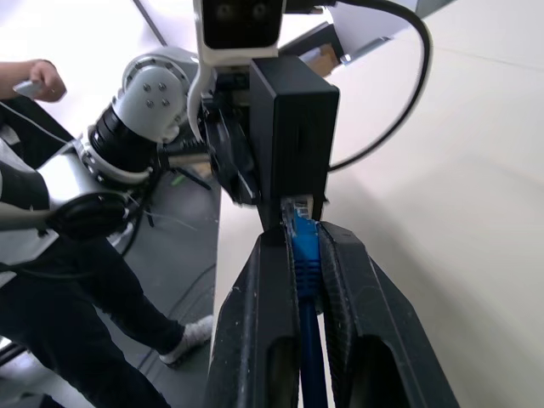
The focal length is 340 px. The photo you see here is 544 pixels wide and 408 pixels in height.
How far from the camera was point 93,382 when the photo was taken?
79.2 cm

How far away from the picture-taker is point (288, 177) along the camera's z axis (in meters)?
0.11

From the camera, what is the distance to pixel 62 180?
10.79 inches

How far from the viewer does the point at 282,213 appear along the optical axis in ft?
0.37

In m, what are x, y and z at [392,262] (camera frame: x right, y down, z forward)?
(0.089, 0.042, 0.238)

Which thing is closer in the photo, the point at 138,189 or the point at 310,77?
the point at 310,77

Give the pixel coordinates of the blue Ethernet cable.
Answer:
[303,255]

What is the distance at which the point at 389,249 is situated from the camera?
248mm

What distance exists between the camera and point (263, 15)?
0.15 meters

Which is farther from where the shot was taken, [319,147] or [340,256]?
[319,147]

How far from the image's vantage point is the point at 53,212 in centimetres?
27.0

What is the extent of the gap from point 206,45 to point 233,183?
0.233ft

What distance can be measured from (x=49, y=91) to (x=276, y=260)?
3.048 ft

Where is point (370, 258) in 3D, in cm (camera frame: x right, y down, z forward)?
(2.2, 1.2, 7.3)

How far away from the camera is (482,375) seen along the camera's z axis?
16.3 cm

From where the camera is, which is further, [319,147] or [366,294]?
[319,147]

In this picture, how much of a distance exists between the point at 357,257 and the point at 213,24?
4.85 inches

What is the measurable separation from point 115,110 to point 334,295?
0.24 m
